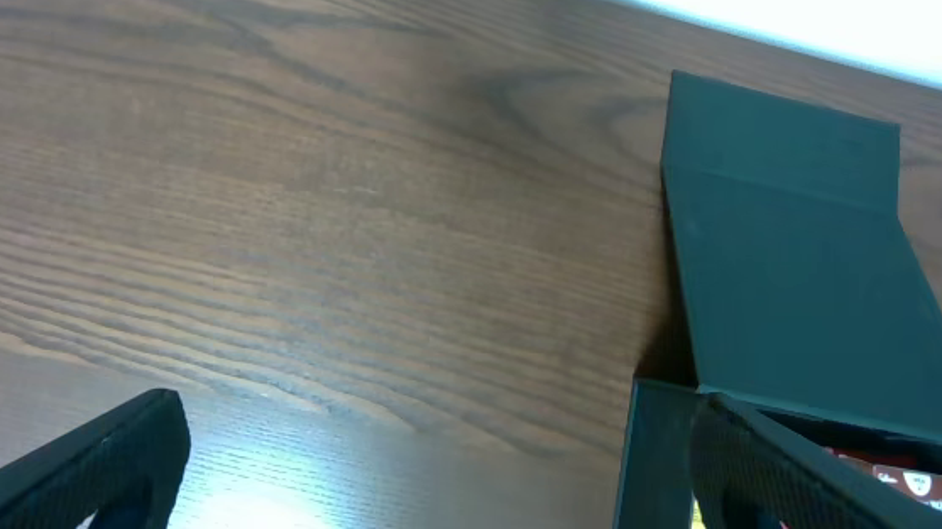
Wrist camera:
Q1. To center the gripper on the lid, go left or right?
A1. Right.

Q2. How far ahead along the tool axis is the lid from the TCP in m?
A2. 0.220m.

